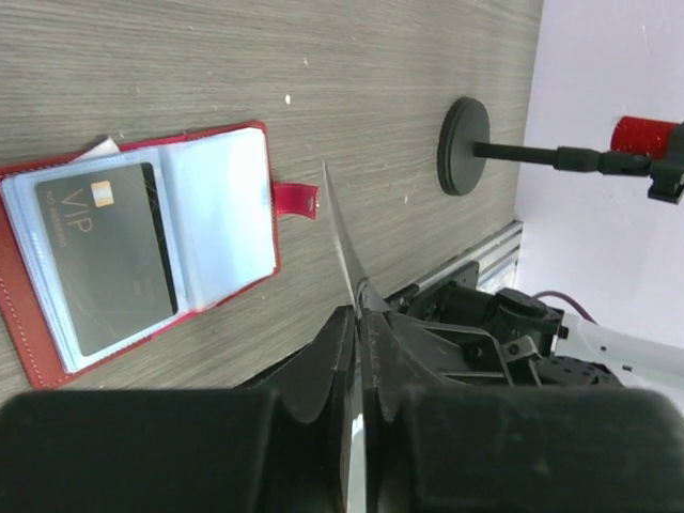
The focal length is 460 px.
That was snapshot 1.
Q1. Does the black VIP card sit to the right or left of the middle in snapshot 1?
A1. Left

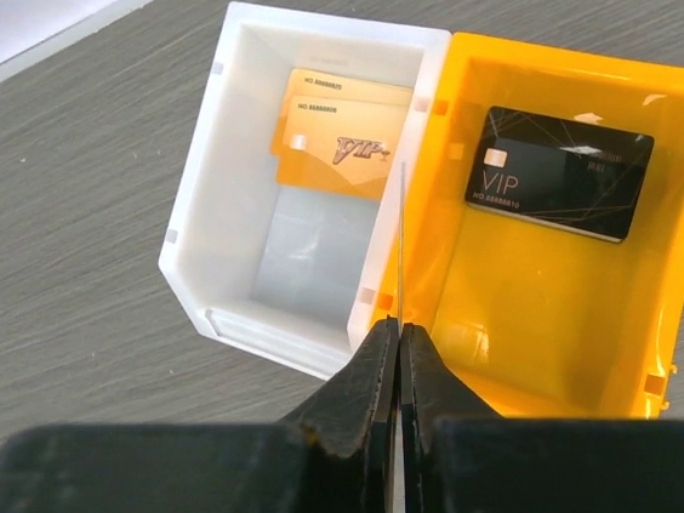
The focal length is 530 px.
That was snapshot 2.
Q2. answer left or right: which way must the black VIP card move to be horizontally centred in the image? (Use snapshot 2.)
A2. Left

